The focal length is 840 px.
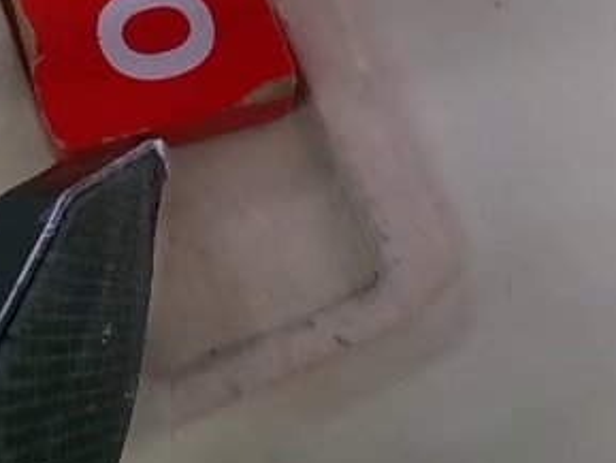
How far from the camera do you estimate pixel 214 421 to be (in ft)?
0.342

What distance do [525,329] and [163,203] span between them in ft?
0.161

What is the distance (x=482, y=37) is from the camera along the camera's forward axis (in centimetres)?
11.9

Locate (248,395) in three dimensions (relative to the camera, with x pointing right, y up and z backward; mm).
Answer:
(-7, -20, -106)

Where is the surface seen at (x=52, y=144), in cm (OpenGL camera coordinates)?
(-3.2, 1.1, -10.7)

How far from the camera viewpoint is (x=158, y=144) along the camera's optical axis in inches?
3.94

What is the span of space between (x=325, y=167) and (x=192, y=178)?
1.7 cm

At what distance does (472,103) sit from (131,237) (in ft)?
0.170

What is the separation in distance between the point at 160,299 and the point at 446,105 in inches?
1.82

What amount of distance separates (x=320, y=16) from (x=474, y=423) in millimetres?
58

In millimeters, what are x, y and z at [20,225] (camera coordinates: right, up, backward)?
(-24, 1, -73)

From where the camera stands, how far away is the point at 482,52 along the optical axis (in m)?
0.119

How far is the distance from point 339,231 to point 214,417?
0.090 ft

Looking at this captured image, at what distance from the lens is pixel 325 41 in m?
0.116

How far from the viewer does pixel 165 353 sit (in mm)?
105

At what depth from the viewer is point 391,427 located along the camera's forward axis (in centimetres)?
10.7

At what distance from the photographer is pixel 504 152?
0.115 m

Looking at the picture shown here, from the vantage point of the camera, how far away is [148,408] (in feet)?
0.340
